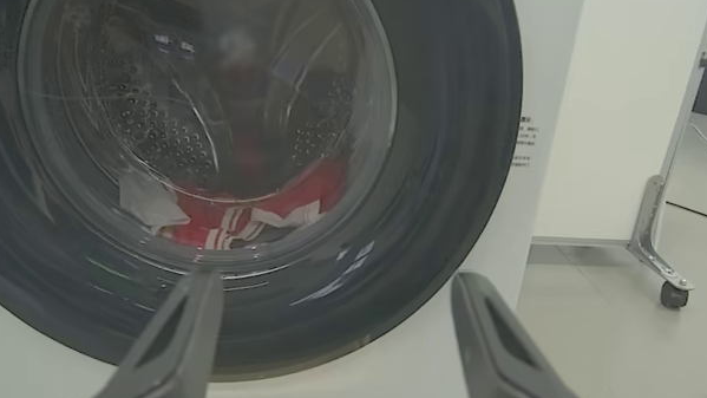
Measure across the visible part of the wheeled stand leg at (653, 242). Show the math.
True span ~ 24.1 cm
Edge pixels: (642, 200), (670, 307)
Apparent span = sqrt((670 - 642)**2 + (307 - 200)**2) = 111 px
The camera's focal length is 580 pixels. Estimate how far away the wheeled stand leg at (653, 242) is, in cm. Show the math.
Distance from the camera = focal length * true span / apparent span = 580 * 24.1 / 111 = 125.9 cm
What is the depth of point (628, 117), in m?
1.161
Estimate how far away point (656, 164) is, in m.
1.219
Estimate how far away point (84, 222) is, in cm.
48.9
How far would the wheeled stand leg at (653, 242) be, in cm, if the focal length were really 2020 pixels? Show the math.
Distance from the camera = focal length * true span / apparent span = 2020 * 24.1 / 111 = 438.6 cm
